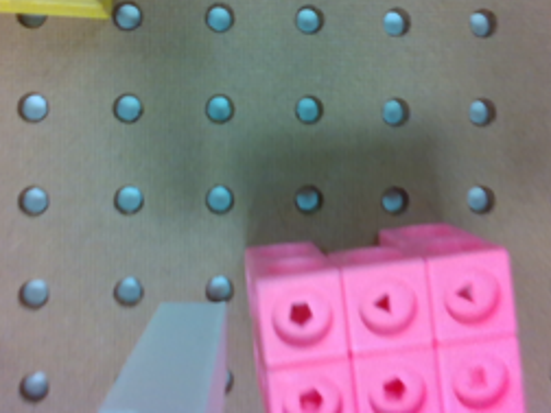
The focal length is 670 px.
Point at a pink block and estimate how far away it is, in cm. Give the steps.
Position in the image: (479, 372)
Edge pixels: (440, 380), (520, 374)
Size in pixels = sqrt((520 - 440)**2 + (380 - 374)**2) = 80 px
True size ~ 1.9 cm
Depth = focal length * true size / size in pixels = 670 * 1.9 / 80 = 15.9 cm
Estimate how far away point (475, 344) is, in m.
0.156
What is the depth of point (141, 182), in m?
0.187
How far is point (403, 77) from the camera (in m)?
0.193
